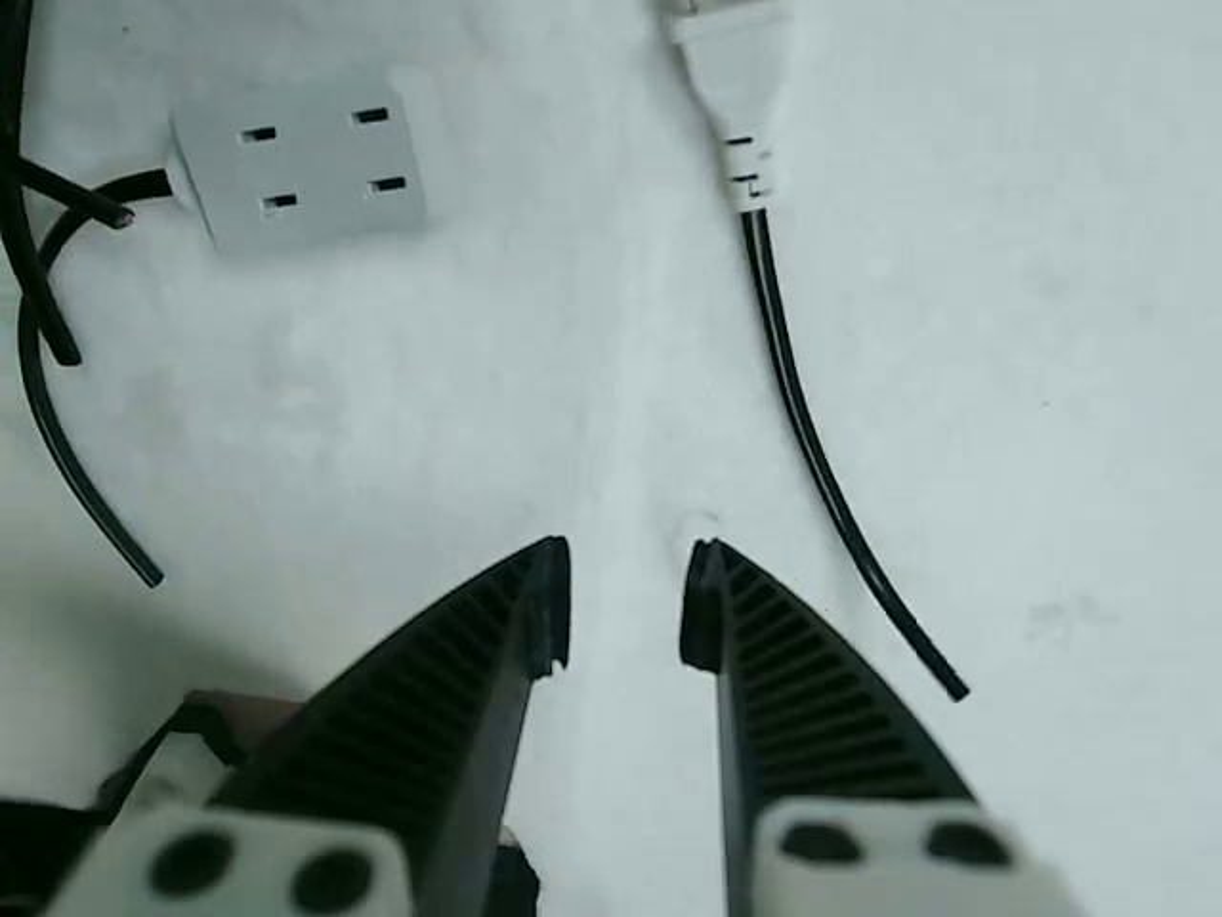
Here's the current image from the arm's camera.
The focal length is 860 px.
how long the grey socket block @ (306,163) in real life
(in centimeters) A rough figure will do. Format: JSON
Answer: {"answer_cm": 4}
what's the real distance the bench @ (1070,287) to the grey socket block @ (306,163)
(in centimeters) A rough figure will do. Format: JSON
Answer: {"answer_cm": 16}
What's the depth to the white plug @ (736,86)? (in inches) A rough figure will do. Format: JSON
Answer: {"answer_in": 7}
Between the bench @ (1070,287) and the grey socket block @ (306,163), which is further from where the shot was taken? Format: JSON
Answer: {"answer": "bench"}
